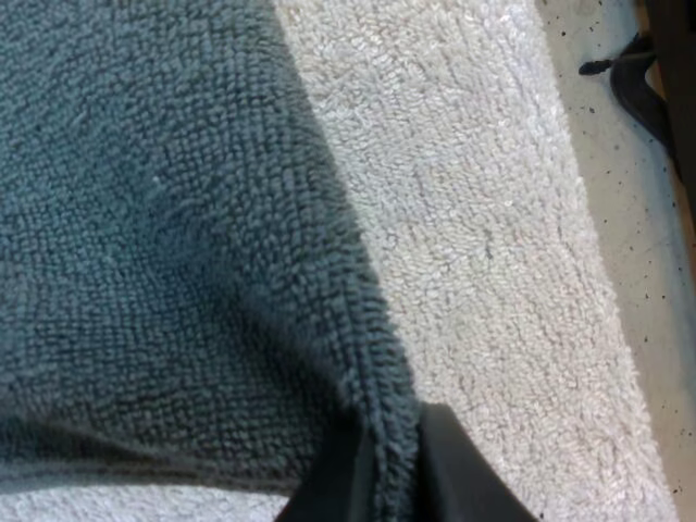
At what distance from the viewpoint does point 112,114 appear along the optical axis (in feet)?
0.45

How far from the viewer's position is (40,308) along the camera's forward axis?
138 mm

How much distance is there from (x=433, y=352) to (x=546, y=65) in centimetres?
7.8

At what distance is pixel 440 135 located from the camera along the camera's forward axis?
6.52 inches

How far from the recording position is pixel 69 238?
14.1 cm

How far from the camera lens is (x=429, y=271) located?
167 mm

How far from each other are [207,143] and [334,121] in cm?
4.1

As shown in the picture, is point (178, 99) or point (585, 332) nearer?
point (178, 99)

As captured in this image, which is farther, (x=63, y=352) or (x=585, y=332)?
(x=585, y=332)

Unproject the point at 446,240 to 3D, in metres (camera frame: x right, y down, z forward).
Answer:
(0.023, -0.008, 0.167)

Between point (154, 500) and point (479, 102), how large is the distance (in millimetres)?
125

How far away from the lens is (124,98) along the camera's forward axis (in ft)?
0.44

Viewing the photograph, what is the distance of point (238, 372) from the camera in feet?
0.43

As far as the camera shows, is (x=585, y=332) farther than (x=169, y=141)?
Yes

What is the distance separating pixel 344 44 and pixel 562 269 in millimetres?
80

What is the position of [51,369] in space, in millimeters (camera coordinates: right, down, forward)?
(-61, 20, 135)

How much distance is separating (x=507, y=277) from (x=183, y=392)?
0.09 m

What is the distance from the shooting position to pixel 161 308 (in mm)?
137

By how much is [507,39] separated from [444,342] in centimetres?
7.8

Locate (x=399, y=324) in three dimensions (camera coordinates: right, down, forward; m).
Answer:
(0.011, 0.013, 0.167)

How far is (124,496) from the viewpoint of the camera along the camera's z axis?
6.13 inches
